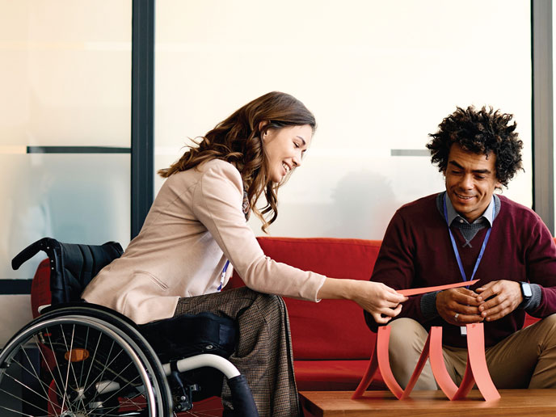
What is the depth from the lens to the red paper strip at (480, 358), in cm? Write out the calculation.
Edges: (471, 324), (489, 402)
Actual size across the line of sight ≈ 22.4 cm
Apparent size = √((489 - 471)² + (402 - 324)²) = 80 px
Focal length ≈ 1640 px
Distance = focal length · actual size / apparent size = 1640 · 22.4 / 80 = 459.2 cm
